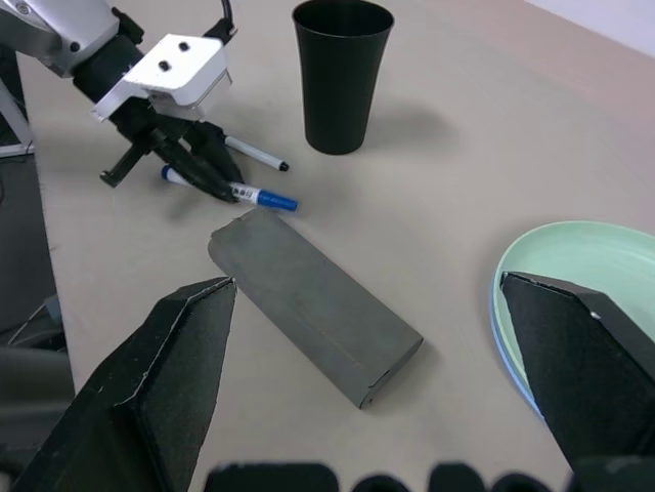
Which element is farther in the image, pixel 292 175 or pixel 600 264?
pixel 292 175

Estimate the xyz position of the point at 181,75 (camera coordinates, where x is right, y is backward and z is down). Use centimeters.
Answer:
(-8.1, -23.0, -9.8)

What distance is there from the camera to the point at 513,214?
336mm

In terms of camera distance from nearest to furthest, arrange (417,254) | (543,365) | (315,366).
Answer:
1. (543,365)
2. (315,366)
3. (417,254)

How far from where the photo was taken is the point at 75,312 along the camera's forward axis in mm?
268

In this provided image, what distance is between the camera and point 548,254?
28.9cm

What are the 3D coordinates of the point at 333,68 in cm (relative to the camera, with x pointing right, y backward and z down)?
(0.8, -30.9, -13.7)

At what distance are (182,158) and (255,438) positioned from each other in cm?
20.7

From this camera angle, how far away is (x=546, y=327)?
84 mm

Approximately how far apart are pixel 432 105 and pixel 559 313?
39.7cm

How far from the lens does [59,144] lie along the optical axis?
1.218ft

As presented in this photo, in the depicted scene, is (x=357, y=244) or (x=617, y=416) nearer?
(x=617, y=416)

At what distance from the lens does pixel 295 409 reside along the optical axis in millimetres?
229

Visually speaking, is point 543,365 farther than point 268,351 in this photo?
No

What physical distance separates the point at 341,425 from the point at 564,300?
175 mm

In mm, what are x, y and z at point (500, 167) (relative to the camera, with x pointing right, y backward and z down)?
(166, -373, -73)

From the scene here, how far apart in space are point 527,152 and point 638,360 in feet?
1.229

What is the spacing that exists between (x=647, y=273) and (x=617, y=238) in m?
0.030

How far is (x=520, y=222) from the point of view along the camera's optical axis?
13.04 inches

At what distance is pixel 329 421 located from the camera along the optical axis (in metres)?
0.225

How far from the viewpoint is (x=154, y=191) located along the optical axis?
0.338 meters

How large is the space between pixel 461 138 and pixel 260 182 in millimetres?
203

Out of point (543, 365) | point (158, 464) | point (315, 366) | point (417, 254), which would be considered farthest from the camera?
point (417, 254)
